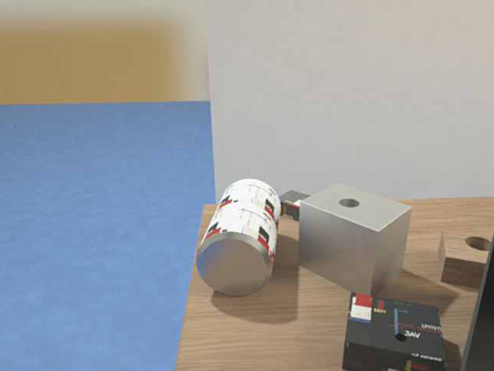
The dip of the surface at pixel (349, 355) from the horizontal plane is 90 deg.
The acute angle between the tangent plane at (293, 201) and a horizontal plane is 2 deg.
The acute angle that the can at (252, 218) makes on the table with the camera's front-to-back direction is 9 deg.
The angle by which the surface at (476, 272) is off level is 90 deg.
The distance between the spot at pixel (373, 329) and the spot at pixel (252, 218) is 14 cm.
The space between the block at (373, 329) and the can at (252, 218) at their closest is 7 cm.
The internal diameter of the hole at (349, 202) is 2 cm.
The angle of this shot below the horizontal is 24 deg.
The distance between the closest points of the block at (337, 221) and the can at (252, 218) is 2 cm.
